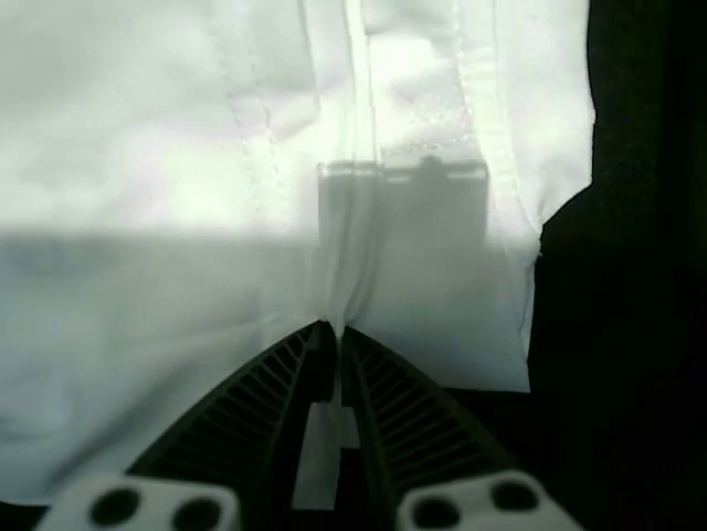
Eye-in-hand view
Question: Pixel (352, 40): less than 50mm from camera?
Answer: no

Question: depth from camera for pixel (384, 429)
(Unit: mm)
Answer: 93mm

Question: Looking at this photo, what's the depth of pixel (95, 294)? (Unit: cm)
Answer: 13.0cm

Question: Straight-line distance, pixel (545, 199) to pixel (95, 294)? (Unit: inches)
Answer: 4.7in

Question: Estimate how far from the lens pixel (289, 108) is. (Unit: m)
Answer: 0.123m

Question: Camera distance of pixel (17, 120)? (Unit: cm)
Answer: 11.9cm

